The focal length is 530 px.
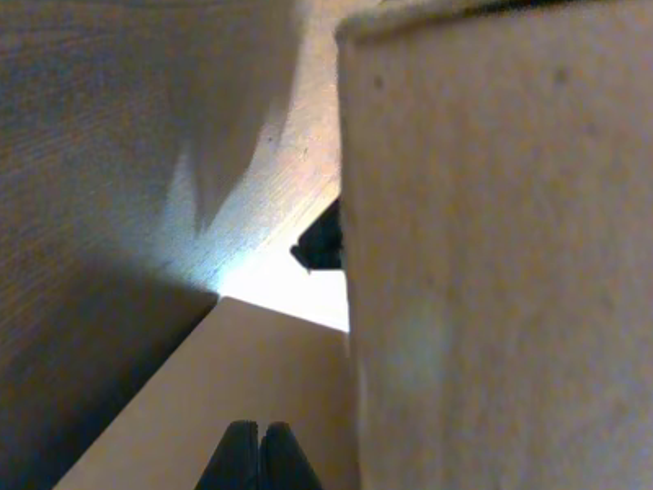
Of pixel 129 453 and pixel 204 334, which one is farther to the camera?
pixel 204 334

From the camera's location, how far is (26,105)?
0.11 metres

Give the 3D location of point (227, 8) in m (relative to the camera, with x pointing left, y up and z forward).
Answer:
(0.036, 0.085, 0.191)

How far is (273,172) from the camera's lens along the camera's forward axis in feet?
0.96

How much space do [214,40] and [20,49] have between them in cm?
9.1

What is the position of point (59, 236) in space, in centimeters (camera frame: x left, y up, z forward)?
(7.0, 0.2, 13.4)

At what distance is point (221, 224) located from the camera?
23.9 cm

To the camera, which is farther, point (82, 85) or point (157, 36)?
point (157, 36)

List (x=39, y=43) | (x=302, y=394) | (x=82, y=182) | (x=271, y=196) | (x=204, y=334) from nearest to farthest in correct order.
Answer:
(x=39, y=43)
(x=82, y=182)
(x=302, y=394)
(x=204, y=334)
(x=271, y=196)

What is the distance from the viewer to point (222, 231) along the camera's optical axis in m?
0.24

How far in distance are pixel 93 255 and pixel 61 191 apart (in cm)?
2.6

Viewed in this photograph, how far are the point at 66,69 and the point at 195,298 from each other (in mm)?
131

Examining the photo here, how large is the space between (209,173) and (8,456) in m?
0.12

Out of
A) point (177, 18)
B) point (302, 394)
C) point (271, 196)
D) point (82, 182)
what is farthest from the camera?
point (271, 196)

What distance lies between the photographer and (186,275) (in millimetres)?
217

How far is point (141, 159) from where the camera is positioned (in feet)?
0.53

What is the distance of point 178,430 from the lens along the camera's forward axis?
0.551ft

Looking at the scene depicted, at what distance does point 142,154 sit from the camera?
0.16m

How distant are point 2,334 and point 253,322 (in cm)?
13.2

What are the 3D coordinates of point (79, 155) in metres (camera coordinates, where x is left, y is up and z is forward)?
(0.065, 0.023, 0.133)

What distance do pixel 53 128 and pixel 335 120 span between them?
296mm

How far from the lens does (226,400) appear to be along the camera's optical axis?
185 mm

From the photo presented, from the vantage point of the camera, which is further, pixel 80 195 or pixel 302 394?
pixel 302 394
